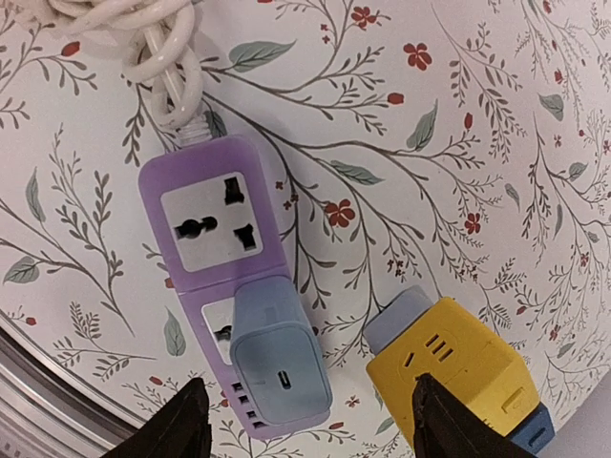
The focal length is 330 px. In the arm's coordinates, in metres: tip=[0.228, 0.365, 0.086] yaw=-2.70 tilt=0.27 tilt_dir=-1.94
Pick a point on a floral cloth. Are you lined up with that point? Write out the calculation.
Floral cloth: at (431, 134)
Going straight down, the gripper lands at: (307, 384)
Offset right in the image ~ 0.086 m
Offset up in the image ~ 0.082 m
Image right, in the arm's axes = (cos(yaw), sin(yaw)) = (cos(-2.70), sin(-2.70)) = (-0.904, -0.427)
Image up, in the arm's axes = (-sin(yaw), cos(yaw)) = (0.427, -0.904)
Move = offset right * image right + offset up * image up = 0.086 * (-0.904, -0.427) + 0.082 * (0.427, -0.904) = (-0.043, -0.111) m
Target = tip + move = (0.228, 0.365) + (-0.043, -0.111) = (0.185, 0.254) m
Distance to move = sqrt((-0.043)**2 + (-0.111)**2) = 0.119 m
Lined up (within 0.02 m)? 0.119 >= 0.02, so no
